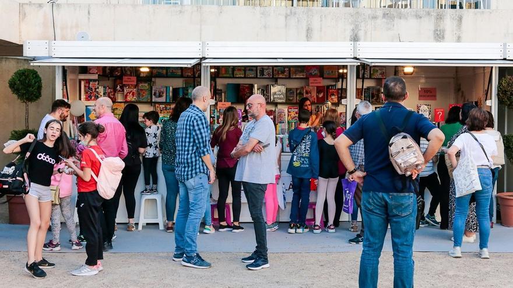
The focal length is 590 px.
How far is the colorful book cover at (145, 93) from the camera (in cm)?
993.0
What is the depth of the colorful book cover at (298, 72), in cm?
1011.7
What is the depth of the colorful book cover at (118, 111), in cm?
985.9
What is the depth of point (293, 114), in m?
10.102
